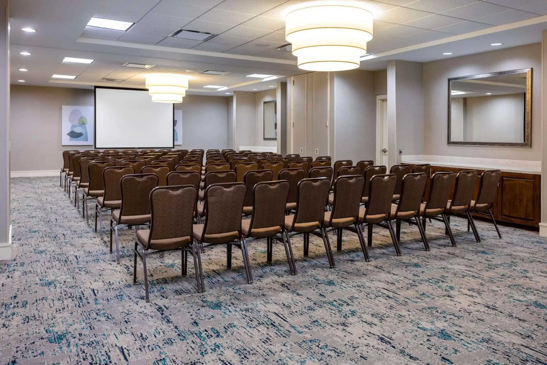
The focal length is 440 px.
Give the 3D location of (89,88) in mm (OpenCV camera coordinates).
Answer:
(-6514, -3323, 15641)

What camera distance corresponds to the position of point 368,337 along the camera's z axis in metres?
2.93

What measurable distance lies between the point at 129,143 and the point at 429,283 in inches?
517

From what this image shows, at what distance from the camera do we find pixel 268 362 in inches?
102

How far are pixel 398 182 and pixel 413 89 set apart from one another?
3672 mm

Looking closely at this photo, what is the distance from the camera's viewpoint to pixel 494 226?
6801 millimetres

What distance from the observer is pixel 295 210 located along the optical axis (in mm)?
4648

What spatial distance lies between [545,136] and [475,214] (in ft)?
5.78

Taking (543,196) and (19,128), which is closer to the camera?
(543,196)

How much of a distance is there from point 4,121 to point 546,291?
18.8ft

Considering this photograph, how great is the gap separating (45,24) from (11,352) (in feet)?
17.1

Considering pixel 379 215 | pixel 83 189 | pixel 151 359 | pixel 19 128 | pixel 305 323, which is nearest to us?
pixel 151 359

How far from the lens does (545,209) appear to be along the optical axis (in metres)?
6.23

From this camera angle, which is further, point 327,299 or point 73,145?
point 73,145

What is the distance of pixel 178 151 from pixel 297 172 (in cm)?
753

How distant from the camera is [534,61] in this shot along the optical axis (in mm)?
7344

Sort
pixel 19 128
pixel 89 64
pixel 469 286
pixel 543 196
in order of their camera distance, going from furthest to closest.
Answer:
pixel 19 128, pixel 89 64, pixel 543 196, pixel 469 286

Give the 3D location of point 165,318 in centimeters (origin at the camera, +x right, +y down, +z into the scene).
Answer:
(-80, 100, 326)

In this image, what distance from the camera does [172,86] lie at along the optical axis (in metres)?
12.3

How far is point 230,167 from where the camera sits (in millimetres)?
7262

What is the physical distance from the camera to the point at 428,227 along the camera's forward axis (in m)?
6.66

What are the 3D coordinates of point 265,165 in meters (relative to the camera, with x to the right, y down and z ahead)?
(-0.12, -0.27, 6.84)

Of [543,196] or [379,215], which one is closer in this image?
[379,215]
